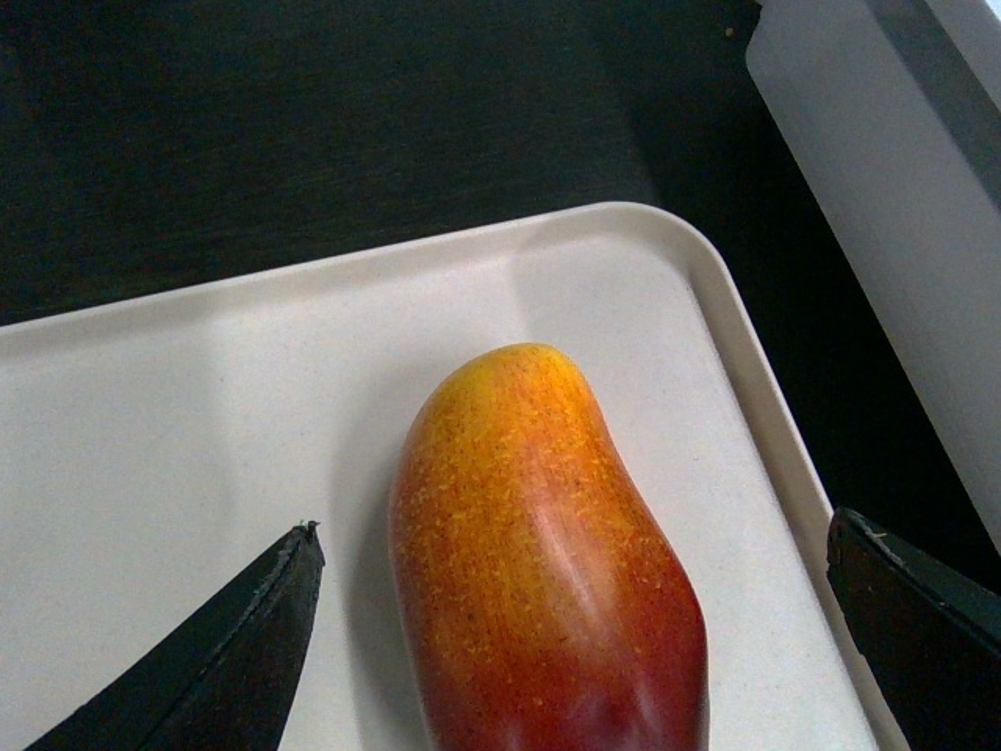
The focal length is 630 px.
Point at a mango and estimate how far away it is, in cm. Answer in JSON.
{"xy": [546, 579], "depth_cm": 11.8}
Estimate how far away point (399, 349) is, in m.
0.197
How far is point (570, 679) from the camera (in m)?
0.111
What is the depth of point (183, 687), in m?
0.066
